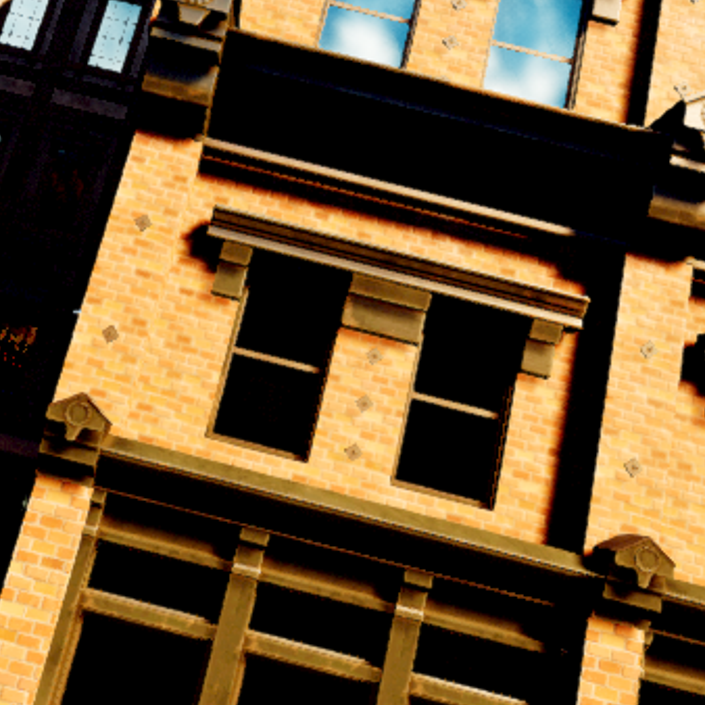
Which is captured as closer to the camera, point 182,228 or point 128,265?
point 128,265

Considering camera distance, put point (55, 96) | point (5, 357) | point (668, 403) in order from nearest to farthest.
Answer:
point (668, 403), point (5, 357), point (55, 96)

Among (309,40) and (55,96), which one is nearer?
(309,40)

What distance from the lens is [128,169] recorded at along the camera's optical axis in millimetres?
6277

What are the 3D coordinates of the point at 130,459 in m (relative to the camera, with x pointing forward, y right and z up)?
(5.57, -1.97, -0.94)

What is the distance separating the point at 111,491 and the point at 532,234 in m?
4.87

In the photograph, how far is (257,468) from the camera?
246 inches

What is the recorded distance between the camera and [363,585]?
6.17 m

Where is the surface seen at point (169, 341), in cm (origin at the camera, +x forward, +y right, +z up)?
(629, -182, 11)

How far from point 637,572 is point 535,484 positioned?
3.55ft

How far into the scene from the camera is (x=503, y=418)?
6943 mm

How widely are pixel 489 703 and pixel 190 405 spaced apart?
12.3ft

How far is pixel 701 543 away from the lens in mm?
7032

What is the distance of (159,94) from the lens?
6.22 meters

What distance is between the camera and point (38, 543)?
5387 mm

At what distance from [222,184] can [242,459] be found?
110 inches

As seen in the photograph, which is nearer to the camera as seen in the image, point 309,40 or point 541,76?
point 309,40

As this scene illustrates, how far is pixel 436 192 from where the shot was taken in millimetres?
7247

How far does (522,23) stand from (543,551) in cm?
559

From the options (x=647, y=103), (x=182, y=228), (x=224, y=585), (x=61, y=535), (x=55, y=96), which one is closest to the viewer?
(x=61, y=535)

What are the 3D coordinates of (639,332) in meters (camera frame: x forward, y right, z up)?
(7.05, 2.65, 0.19)

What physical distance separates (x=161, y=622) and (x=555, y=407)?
4.26 meters

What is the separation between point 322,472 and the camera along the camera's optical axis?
251 inches
